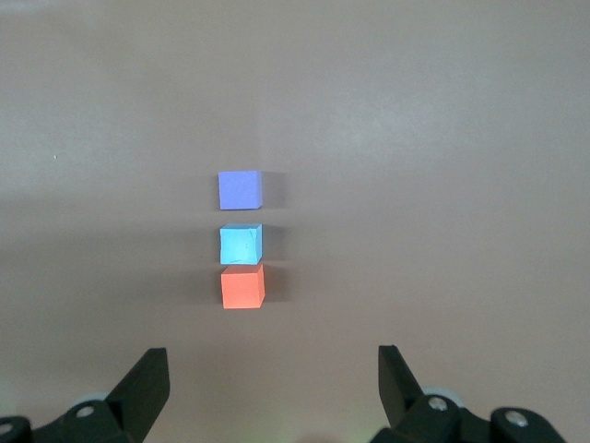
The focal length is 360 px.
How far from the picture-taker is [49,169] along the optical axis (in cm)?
63.9

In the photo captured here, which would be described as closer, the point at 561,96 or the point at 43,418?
the point at 561,96

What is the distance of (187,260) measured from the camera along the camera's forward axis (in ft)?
2.140

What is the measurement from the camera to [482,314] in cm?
63.5

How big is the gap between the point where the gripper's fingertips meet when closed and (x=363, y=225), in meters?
0.479

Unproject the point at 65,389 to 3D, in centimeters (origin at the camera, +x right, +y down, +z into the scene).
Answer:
(-46.5, 33.3, 70.9)

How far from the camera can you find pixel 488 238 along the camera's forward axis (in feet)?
2.012

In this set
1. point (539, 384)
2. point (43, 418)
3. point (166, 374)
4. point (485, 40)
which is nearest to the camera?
point (166, 374)

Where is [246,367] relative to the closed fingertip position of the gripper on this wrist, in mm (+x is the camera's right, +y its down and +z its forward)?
(-86, 216, 515)

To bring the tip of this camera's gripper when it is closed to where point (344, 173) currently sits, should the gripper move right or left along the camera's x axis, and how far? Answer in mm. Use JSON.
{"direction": "right", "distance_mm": 91}

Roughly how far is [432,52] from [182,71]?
1.356 ft

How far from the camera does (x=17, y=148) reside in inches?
25.05

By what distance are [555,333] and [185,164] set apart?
723 mm

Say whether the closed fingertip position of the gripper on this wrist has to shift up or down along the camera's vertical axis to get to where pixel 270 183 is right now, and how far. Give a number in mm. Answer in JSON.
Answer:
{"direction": "up", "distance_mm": 129}

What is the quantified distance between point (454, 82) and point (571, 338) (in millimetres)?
496

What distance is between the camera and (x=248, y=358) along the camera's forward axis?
675 millimetres

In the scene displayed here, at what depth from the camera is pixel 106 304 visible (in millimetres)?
675

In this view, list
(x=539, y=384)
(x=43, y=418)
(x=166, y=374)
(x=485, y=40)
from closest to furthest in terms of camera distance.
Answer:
(x=166, y=374), (x=485, y=40), (x=539, y=384), (x=43, y=418)

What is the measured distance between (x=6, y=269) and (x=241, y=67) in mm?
583

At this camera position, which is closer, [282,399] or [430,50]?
[430,50]

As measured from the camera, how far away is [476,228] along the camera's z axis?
2.008ft

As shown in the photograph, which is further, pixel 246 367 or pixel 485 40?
pixel 246 367

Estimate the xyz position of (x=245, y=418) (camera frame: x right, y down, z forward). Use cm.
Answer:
(-10.1, 38.4, 69.6)

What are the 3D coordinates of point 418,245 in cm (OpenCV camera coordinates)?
(21.1, 3.9, 62.3)

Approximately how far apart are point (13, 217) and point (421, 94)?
763 mm

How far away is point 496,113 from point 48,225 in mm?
814

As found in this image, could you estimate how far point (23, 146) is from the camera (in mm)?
635
